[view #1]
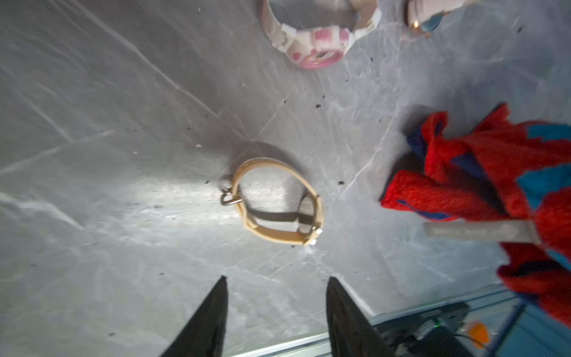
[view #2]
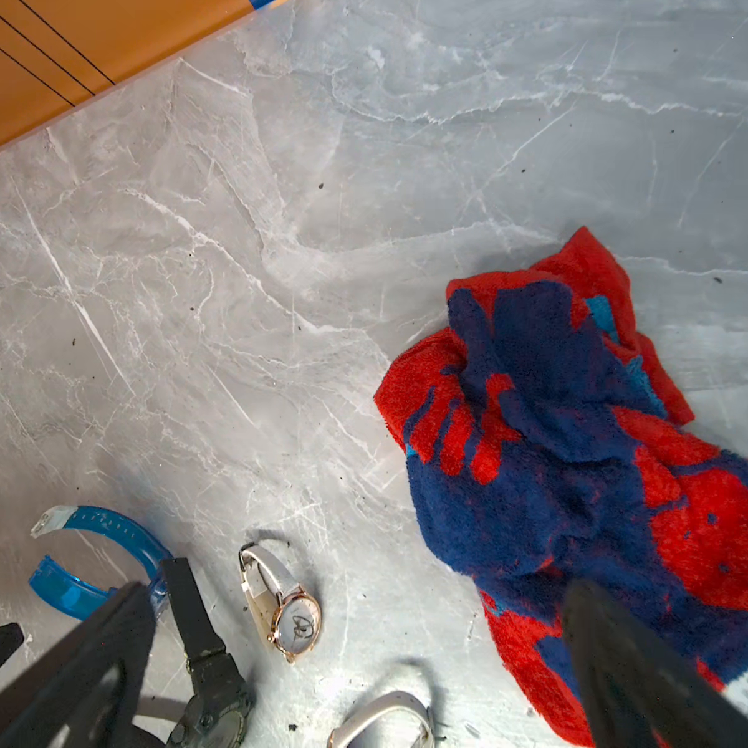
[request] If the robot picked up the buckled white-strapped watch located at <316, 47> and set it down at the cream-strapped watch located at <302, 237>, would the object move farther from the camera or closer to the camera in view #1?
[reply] farther
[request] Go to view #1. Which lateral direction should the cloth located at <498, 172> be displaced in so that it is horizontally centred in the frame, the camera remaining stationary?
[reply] left
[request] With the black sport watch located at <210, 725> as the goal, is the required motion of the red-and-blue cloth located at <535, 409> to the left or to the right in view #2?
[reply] left
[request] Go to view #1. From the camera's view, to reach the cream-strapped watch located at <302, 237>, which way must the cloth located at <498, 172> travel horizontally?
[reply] left
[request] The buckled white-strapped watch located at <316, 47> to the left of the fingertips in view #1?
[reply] nope
